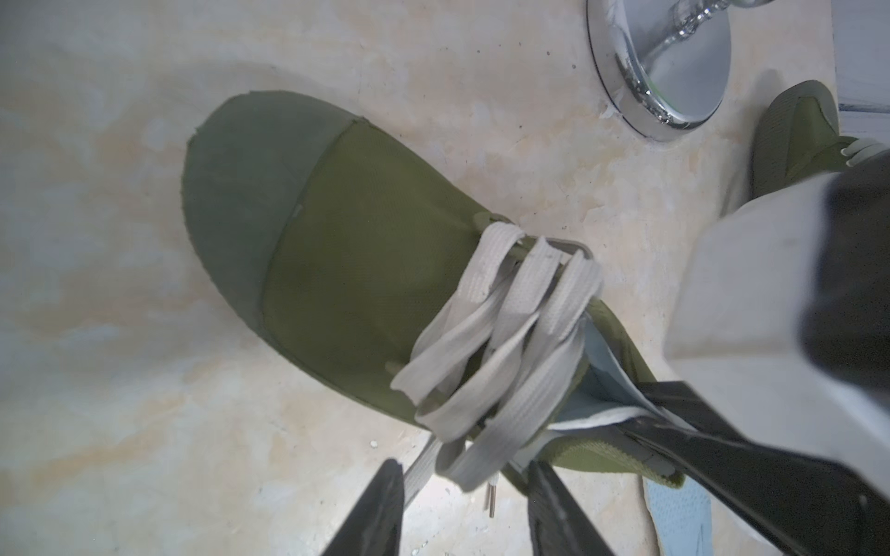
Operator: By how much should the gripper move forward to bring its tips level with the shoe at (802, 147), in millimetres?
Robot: 245
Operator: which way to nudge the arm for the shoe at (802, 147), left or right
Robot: right
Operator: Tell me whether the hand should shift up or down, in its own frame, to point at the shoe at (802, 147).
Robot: up
